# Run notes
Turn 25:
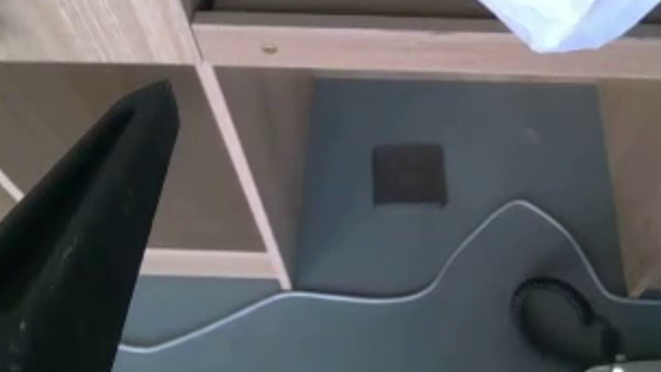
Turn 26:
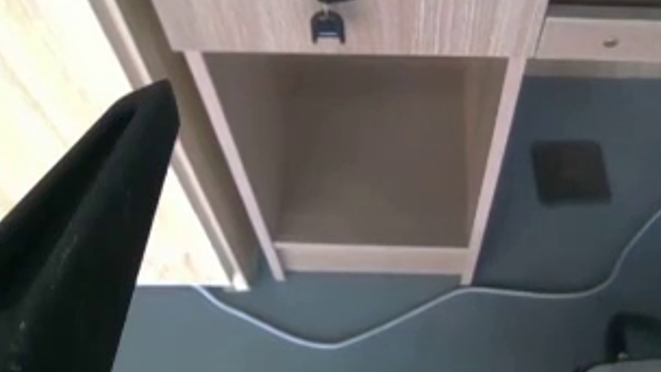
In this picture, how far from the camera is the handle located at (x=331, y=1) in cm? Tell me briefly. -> Approximately 47.5 centimetres.
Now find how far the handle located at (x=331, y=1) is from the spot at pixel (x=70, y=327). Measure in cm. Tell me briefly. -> Around 40.8 centimetres, point to point.
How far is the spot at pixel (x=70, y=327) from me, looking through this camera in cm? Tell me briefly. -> Approximately 9.4 centimetres.
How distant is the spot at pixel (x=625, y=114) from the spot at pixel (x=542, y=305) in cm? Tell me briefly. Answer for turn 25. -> Around 30.6 centimetres.
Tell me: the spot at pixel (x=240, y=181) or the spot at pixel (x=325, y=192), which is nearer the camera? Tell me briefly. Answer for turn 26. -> I'd say the spot at pixel (x=240, y=181).
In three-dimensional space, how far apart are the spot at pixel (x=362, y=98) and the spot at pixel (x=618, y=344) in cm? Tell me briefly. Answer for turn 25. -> They're about 54.6 centimetres apart.
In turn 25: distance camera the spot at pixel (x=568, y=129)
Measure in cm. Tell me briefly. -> Around 115.2 centimetres.
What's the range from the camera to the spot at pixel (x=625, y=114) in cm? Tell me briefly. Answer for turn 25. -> Its depth is about 103.1 centimetres.
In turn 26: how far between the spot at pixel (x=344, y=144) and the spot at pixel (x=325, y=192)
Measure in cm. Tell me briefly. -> Somewhere around 7.9 centimetres.
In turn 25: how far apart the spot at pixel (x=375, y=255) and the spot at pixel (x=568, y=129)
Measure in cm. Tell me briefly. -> Roughly 38.4 centimetres.
